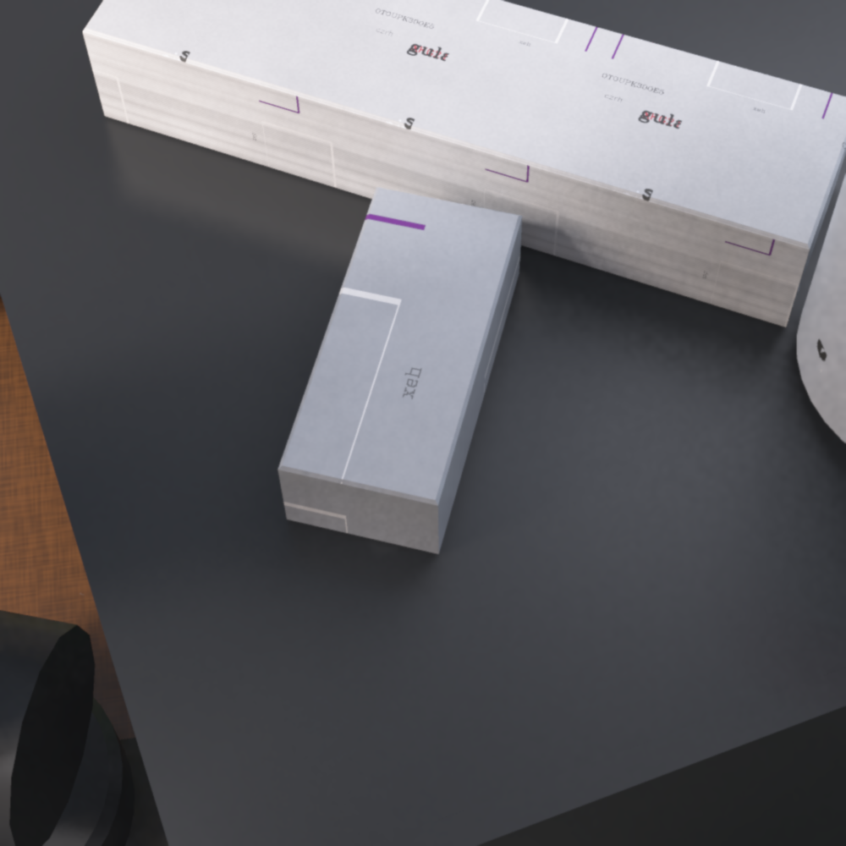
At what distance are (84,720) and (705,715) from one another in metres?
0.263

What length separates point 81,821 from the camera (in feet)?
1.948

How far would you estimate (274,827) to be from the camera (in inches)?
14.41

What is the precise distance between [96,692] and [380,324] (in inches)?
12.08

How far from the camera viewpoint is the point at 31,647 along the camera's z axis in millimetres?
523

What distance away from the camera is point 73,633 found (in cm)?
54.2

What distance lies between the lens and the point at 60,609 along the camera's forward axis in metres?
0.673

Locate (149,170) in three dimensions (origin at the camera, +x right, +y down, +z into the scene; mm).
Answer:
(-74, -68, 459)

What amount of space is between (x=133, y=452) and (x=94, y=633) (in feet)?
0.890

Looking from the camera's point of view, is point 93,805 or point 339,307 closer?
point 339,307

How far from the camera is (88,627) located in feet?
2.196

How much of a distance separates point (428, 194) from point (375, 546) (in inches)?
3.84

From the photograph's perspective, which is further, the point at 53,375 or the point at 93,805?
the point at 93,805

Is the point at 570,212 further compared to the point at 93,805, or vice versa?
the point at 93,805

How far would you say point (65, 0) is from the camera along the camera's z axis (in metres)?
0.491

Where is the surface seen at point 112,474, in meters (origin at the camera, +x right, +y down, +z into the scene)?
(-0.075, 0.012, 0.411)

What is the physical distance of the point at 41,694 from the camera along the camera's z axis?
0.520 metres
